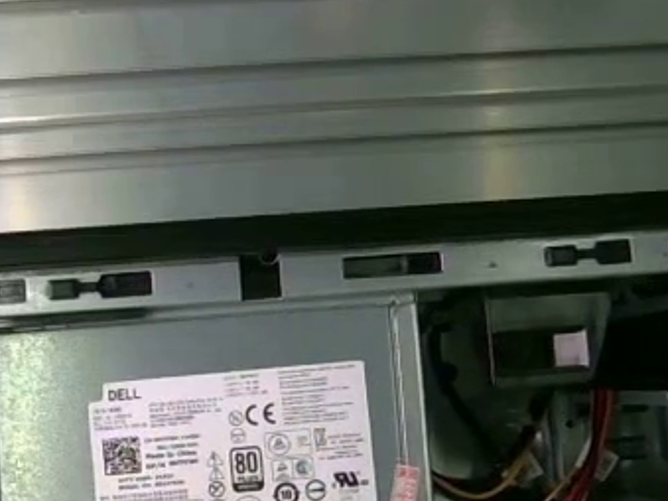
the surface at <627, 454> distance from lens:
37.3 cm
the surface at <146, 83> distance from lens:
38.5 cm
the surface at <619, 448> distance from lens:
37.1 cm
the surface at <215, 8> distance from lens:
39.7 cm
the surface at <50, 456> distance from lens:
20.1 cm
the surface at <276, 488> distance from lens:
21.0 cm
